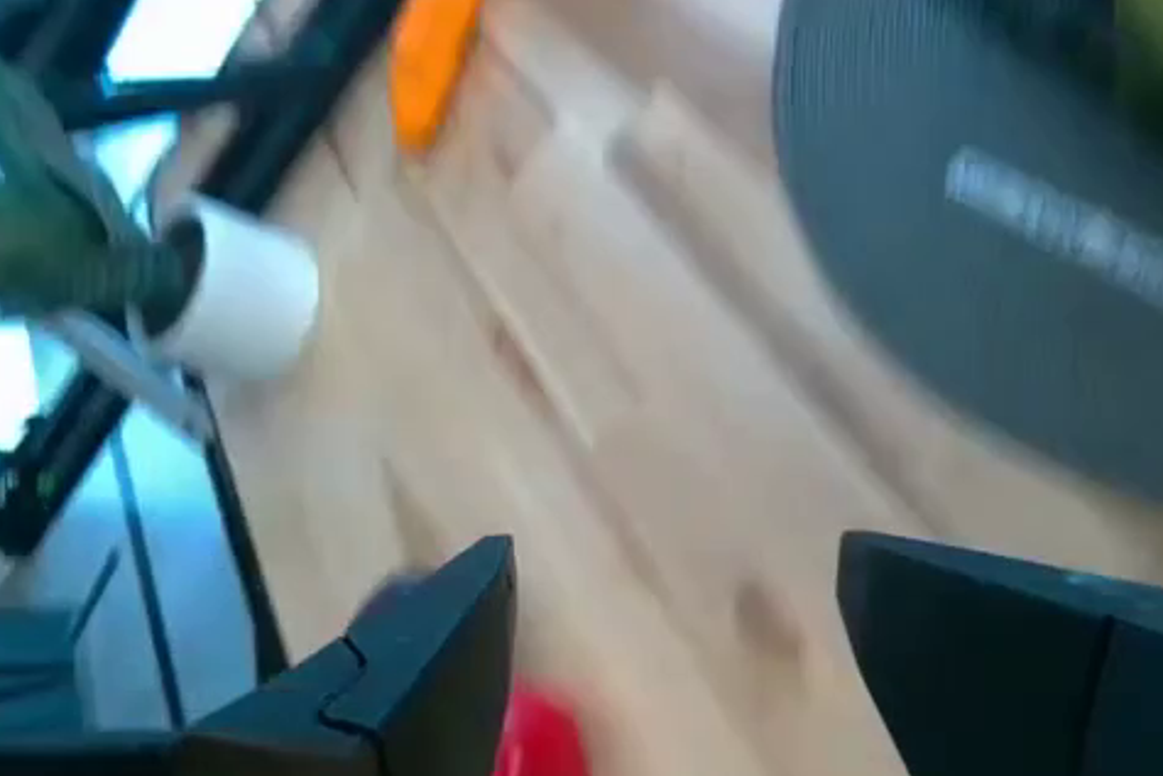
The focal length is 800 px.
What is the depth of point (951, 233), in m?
0.275
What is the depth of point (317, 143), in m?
0.532
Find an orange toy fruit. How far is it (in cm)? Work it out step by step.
Pixel: (437, 52)
Opposite edges: (391, 53), (459, 74)
Span in the image = √((459 − 391)² + (74 − 53)²) = 71 px
Physical span ≈ 3.9 cm
Depth = focal length × physical span / span in the image = 800 × 3.9 / 71 = 43.9 cm
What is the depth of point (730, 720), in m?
0.288
